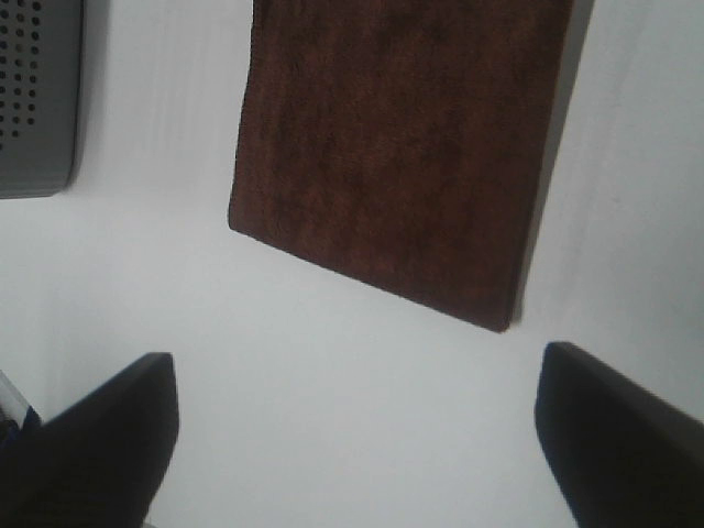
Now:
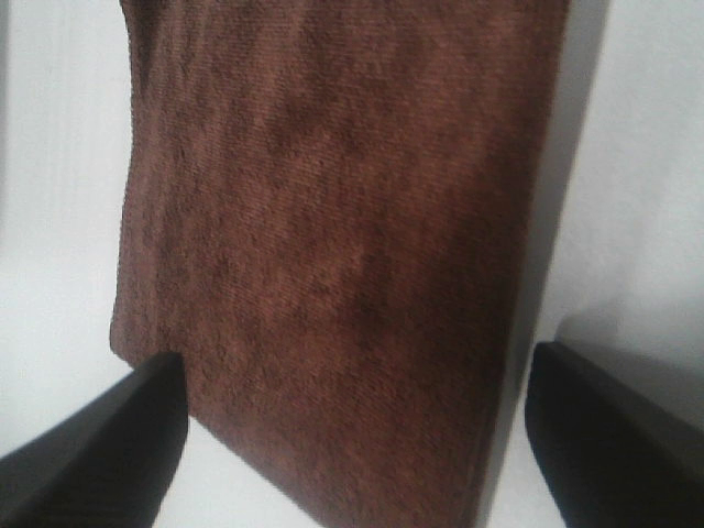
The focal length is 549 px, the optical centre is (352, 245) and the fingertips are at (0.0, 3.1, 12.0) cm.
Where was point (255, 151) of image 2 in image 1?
[362, 53]
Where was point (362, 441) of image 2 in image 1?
[444, 232]
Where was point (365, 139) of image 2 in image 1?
[449, 31]
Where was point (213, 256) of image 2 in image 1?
[323, 136]
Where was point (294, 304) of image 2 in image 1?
[391, 155]
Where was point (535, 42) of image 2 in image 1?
out of view
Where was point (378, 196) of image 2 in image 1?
[458, 68]
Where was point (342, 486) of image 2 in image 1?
[429, 266]
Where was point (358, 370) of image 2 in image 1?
[440, 188]
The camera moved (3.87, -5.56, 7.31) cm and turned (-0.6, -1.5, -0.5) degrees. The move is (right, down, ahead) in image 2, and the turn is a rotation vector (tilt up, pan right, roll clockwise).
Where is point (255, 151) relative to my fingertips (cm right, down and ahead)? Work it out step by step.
Match in image 1: (362, 53)
Lens distortion: small
With the camera's turn undone = (362, 53) rotated by (0.6, 1.5, 0.5) degrees = (378, 47)
Shift in x = 378 - 255 = 123 px
Pixels from centre = 378 - 352 = 26 px
Depth = (focal length * move right - pixels from centre * move ahead) / shift = (549 * 3.87 - 26 * 7.31) / 123 = (2124.63 - 190.06) / 123 = 1934.57 / 123 = 15.7 cm
Right of the camera = (x - centre x) * depth / focal length = (255 - 352) * 15.7 / 549 = -2.8 cm
Down from the camera = (y - centre y) * depth / focal length = (151 - 245) * 15.7 / 549 = -2.7 cm
Offset = (right, down, depth) - fingertips = (-2.8, -2.7, 15.7) - (0.0, 3.1, 12.0) = (-2.8, -5.8, 3.7) cm
Between the fingers? no
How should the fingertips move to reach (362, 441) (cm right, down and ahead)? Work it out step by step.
Match in image 1: (444, 232)
Lens distortion: small
With the camera's turn undone = (444, 232) rotated by (0.6, 1.5, 0.5) degrees = (459, 227)
Shift in y = 227 - 441 = -214 px
Pixels from centre = 227 - 245 = -18 px
Depth = (focal length * move down - pixels from centre * move ahead) / shift = (549 * (-5.56) - (-18) * 7.31) / (-214) = (-3052.44 - (-131.58)) / (-214) = -2920.86 / (-214) = 13.6 cm
Right of the camera = (x - centre x) * depth / focal length = (362 - 352) * 13.6 / 549 = 0.2 cm
Down from the camera = (y - centre y) * depth / focal length = (441 - 245) * 13.6 / 549 = 4.9 cm
Offset = (right, down, depth) - fingertips = (0.2, 4.9, 13.6) - (0.0, 3.1, 12.0) = (0.2, 1.8, 1.6) cm
Between the fingers? no
